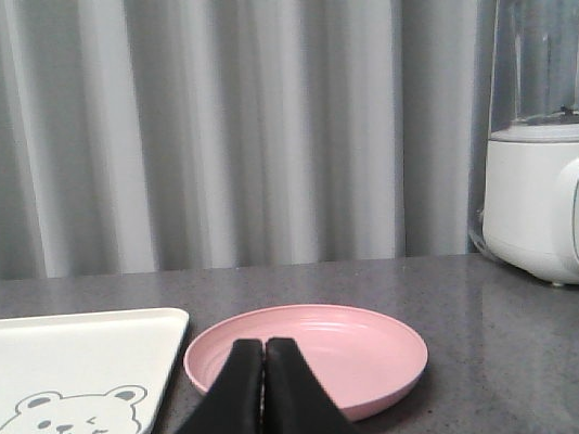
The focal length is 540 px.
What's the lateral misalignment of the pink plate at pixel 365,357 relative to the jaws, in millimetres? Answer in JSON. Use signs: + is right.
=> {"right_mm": 88}
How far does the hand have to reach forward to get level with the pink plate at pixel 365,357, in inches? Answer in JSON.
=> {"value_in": 12}
